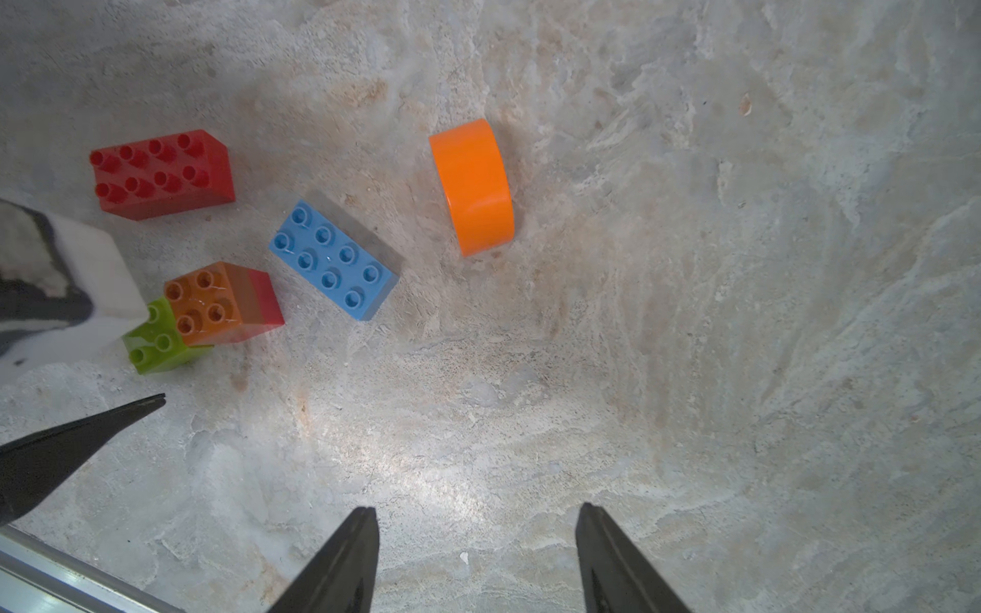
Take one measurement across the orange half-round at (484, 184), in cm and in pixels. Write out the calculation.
Real size ~ 3.1 cm
Edges: (446, 195), (506, 178)
Size in the image = sqrt((506 - 446)**2 + (195 - 178)**2) = 62 px
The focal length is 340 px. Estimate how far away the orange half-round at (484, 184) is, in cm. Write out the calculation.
Distance = focal length * real size / size in the image = 340 * 3.1 / 62 = 17.0 cm
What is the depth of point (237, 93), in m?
0.211
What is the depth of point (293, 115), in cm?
21.1
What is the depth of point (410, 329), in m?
0.211
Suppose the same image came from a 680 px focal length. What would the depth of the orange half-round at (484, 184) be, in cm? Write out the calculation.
Distance = focal length * real size / size in the image = 680 * 3.1 / 62 = 34.0 cm
